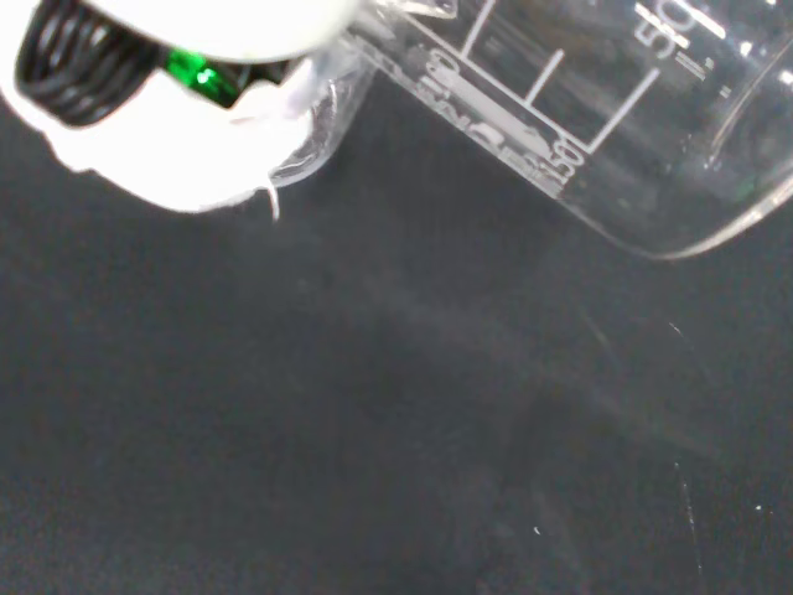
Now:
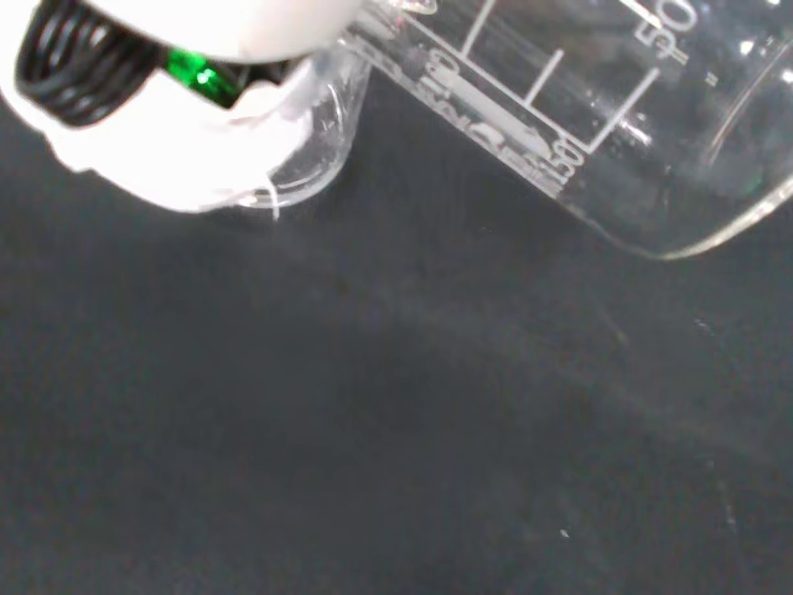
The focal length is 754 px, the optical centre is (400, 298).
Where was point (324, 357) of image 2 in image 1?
[311, 352]
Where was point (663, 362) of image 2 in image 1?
[638, 366]
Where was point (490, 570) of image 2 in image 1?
[466, 566]
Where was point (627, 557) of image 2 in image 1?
[595, 553]
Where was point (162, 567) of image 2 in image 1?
[144, 562]
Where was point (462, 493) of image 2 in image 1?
[443, 491]
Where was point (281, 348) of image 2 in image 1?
[269, 342]
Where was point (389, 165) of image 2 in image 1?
[382, 156]
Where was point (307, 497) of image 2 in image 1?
[292, 493]
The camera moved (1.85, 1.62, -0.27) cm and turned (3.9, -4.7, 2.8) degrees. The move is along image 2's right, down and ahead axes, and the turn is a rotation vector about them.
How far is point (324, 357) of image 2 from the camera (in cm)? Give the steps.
Same point in image 1: (311, 352)
Lens distortion: small
Corrected for the turn = (311, 352) rotated by (-3.9, 4.7, -2.8) degrees = (377, 406)
Parallax in x = 377 - 324 = 53 px
Pixels from centre = 377 - 400 = -23 px
Depth = (focal length × move right - pixels from centre × move ahead) / parallax = (754 × 1.85 - (-23) × (-0.27)) / 53 = (1394.9 - 6.21) / 53 = 1388.69 / 53 = 26.2 cm
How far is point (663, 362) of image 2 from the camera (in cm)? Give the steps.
Same point in image 1: (638, 366)
Lens distortion: small
Corrected for the turn = (638, 366) rotated by (-3.9, 4.7, -2.8) degrees = (715, 407)
Parallax in x = 715 - 663 = 52 px
Pixels from centre = 715 - 400 = 315 px
Depth = (focal length × move right - pixels from centre × move ahead) / parallax = (754 × 1.85 - 315 × (-0.27)) / 52 = (1394.9 - (-85.05)) / 52 = 1479.95 / 52 = 28.5 cm
